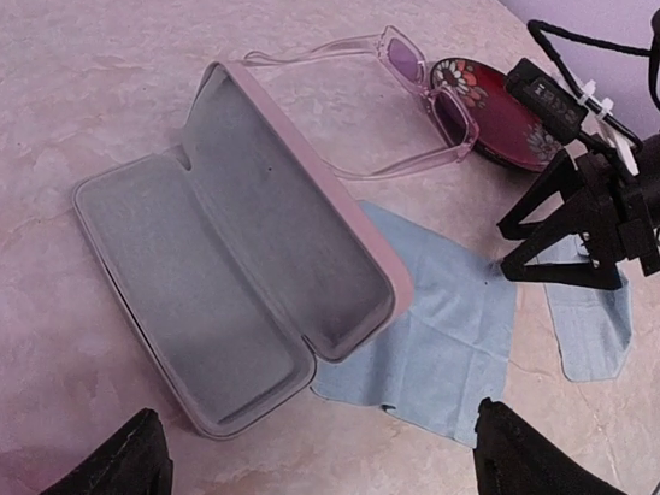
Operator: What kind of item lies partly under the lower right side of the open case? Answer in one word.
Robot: Cloth
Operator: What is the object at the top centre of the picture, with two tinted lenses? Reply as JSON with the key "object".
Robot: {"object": "sunglasses"}
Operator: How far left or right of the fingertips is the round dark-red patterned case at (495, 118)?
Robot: right: 0.18 m
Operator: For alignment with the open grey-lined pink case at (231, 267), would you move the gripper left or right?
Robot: left
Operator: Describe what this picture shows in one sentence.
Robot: An open pink case with a grey lining lies on a pale pinkish surface with pink-framed sunglasses, blue cloths and a round dark-red flowered object around it, while a black robotic hand reaches in from the right.
